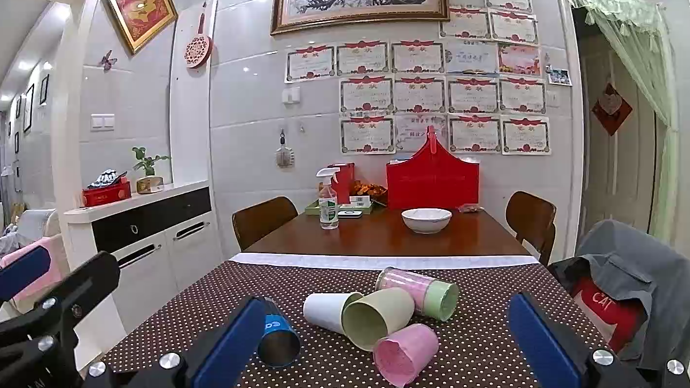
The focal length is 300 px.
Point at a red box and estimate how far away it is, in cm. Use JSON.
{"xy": [431, 182], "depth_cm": 130.8}
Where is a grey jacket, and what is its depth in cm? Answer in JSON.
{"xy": [639, 270], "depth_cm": 53.8}
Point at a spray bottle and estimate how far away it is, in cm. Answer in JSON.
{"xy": [327, 199], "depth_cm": 104.7}
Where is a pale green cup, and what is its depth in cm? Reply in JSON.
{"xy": [373, 316], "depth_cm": 44.4}
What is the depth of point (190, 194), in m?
1.426
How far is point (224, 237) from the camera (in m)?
1.687
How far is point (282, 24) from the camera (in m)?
1.376
